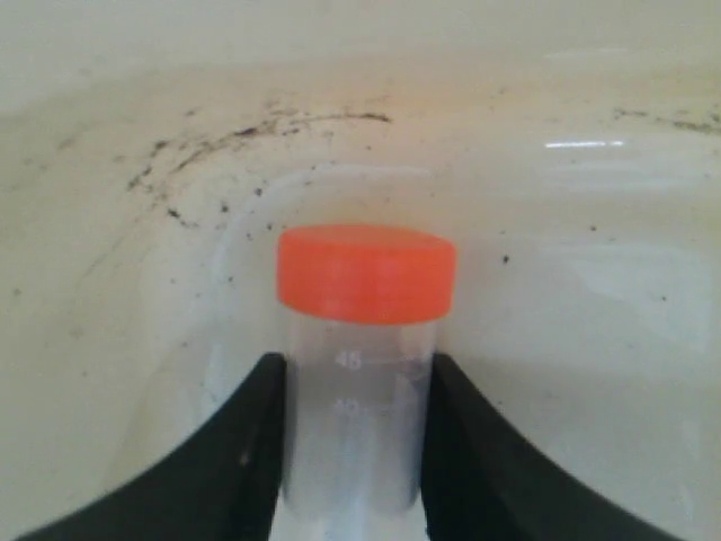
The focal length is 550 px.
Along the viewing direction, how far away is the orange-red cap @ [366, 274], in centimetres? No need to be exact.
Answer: The depth is 9 centimetres.
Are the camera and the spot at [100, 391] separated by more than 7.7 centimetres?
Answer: yes
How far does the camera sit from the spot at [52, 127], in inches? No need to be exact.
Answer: 5 inches from the camera.
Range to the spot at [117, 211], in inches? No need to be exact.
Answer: I'd estimate 5 inches.
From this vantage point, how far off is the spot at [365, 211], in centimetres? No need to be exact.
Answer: I'd estimate 12 centimetres.
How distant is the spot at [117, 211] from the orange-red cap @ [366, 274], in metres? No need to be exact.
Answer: About 0.07 metres.
